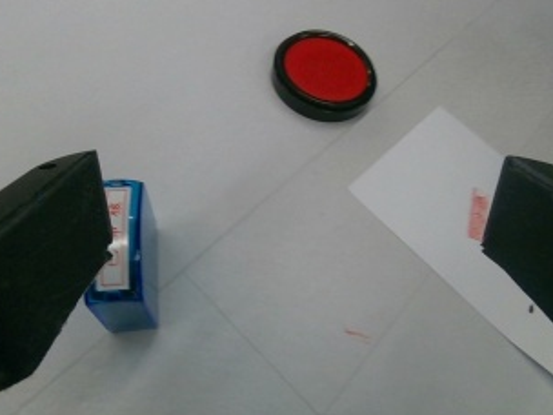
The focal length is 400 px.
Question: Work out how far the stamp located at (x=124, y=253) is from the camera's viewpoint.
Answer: 5.3 inches

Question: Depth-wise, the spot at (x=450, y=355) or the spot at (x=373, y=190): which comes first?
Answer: The spot at (x=450, y=355)

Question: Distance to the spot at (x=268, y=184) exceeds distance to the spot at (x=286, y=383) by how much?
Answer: 1.7 inches

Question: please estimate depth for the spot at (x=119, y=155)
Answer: 8.4 inches

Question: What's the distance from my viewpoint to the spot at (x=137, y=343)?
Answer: 6.8 inches

